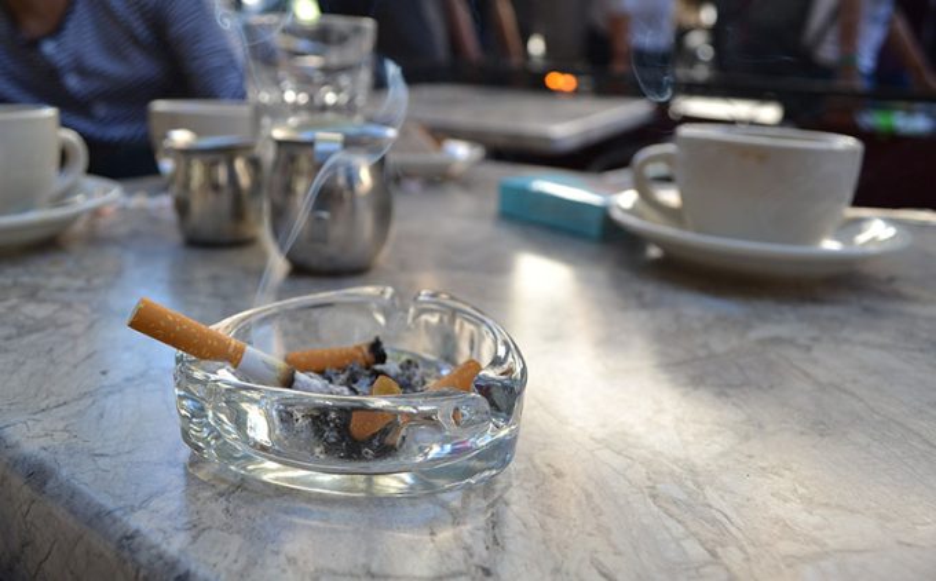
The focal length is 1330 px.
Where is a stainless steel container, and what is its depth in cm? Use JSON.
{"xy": [337, 200], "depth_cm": 63.0}
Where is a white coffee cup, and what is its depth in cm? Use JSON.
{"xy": [754, 182], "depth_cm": 63.3}
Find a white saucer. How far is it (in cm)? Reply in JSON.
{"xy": [763, 254], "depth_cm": 62.1}
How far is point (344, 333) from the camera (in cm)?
52.6
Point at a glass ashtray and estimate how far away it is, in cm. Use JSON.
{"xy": [324, 419], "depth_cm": 43.4}
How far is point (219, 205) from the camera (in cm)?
68.0
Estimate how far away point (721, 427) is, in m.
0.489
